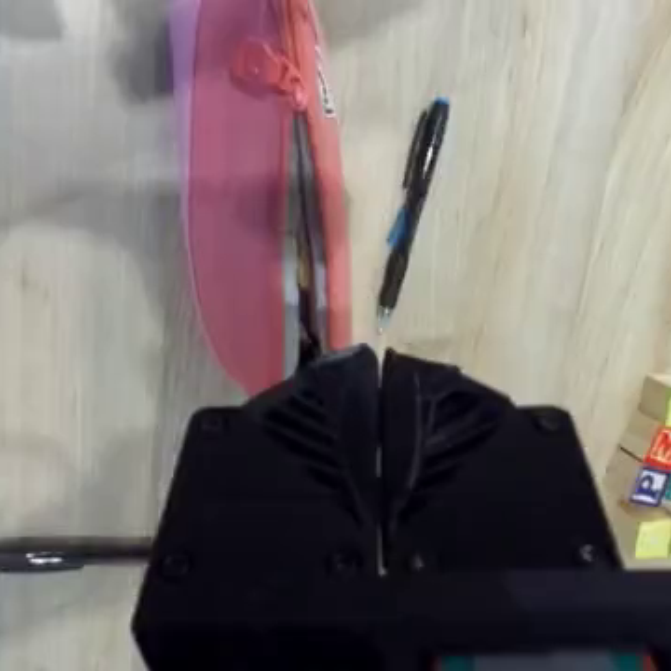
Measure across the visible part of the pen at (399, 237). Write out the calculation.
True span ≈ 13.9 cm
Endpoints: (376, 321), (439, 99)
Apparent span = √((439 − 376)² + (321 − 99)²) = 231 px
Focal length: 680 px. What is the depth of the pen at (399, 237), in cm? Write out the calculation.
Depth = focal length × true span ÷ apparent span = 680 × 13.9 ÷ 231 = 40.9 cm
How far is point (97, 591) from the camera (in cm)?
42.2
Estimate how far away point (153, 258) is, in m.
0.385
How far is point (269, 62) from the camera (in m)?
0.304
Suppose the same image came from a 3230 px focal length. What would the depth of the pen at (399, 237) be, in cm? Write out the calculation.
Depth = focal length × true span ÷ apparent span = 3230 × 13.9 ÷ 231 = 194.4 cm
